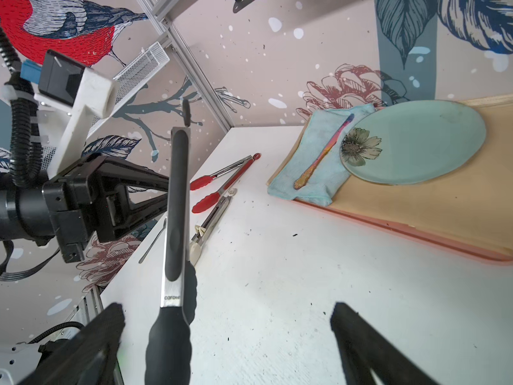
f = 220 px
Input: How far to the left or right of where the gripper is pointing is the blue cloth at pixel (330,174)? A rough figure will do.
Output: Right by 0.21 m.
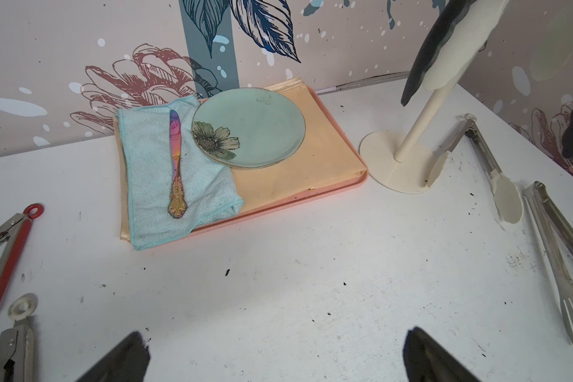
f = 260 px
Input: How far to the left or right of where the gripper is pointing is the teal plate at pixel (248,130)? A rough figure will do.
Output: Left by 0.04 m.
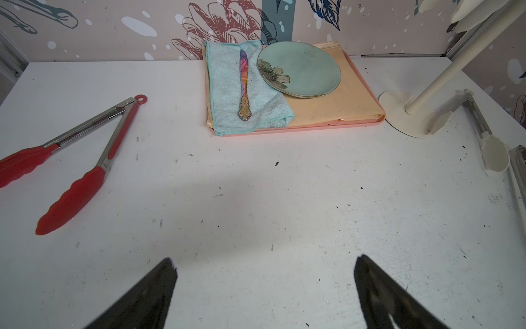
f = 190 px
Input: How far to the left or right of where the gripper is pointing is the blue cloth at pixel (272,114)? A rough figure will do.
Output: Right by 0.02 m.
